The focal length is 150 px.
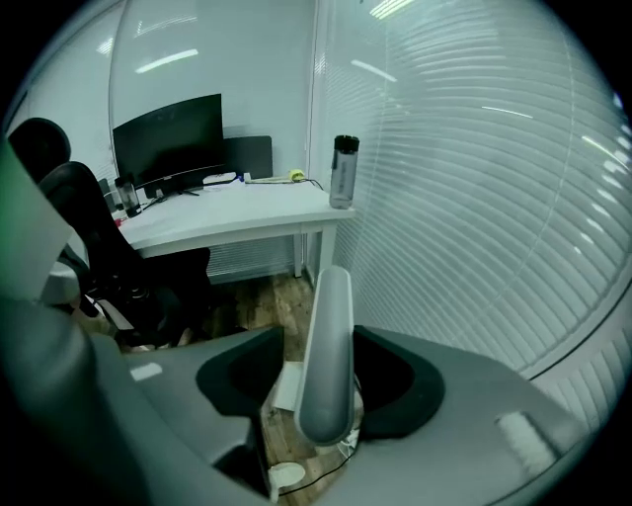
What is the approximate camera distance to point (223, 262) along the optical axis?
3.573ft

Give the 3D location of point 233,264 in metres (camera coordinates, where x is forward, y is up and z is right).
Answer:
(1.129, -0.127, -0.661)

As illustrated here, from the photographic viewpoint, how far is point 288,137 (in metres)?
0.776

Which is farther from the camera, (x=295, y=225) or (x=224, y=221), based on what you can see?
(x=295, y=225)

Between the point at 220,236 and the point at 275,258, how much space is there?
870 mm

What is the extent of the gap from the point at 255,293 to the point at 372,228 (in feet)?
3.338

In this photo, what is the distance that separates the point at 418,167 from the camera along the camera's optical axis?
273 millimetres

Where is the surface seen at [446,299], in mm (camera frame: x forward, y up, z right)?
(250, -110, 283)

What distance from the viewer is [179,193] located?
2.060 ft

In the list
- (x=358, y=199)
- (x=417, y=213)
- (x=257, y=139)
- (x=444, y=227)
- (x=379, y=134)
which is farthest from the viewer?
(x=257, y=139)

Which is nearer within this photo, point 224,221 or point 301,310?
point 224,221

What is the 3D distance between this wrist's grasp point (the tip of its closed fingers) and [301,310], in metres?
0.993

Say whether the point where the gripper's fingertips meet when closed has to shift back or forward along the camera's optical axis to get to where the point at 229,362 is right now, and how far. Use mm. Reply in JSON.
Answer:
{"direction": "back", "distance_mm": 59}

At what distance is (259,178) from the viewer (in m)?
0.795

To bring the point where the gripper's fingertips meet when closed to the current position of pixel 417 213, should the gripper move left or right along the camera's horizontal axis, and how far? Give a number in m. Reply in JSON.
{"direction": "right", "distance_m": 0.245}

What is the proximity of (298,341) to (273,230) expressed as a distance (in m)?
0.739

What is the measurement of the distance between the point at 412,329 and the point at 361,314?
26.8cm

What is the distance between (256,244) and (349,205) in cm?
87.5

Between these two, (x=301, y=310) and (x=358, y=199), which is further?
(x=301, y=310)

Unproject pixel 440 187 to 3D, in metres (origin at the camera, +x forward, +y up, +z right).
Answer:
(0.236, 0.124, 0.254)

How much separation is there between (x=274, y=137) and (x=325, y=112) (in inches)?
13.00

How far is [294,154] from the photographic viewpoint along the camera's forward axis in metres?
0.844

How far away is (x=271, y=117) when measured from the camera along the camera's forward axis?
67.6 centimetres

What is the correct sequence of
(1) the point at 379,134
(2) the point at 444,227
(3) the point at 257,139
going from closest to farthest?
(2) the point at 444,227
(1) the point at 379,134
(3) the point at 257,139

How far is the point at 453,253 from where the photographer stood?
233mm

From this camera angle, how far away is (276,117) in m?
0.686

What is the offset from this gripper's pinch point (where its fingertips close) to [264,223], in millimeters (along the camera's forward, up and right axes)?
(284, 120, -130)
